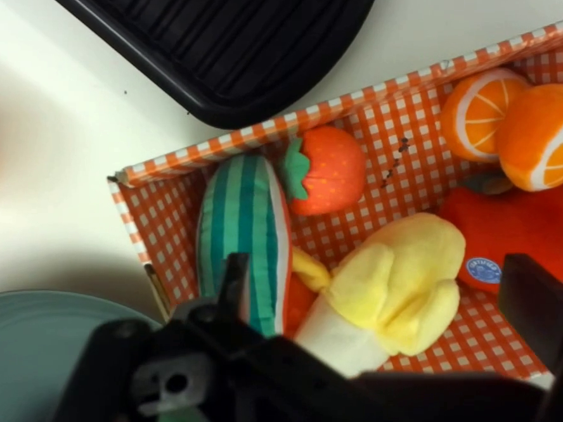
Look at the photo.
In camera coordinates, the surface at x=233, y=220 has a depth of twenty-four centimetres.
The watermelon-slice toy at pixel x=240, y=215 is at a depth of twenty-four centimetres.
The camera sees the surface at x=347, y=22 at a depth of twenty-seven centimetres.
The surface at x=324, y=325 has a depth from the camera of twenty-six centimetres.
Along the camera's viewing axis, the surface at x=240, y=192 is twenty-five centimetres out.
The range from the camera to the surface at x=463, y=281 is twenty-nine centimetres.
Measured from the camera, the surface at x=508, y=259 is fifteen centimetres away.
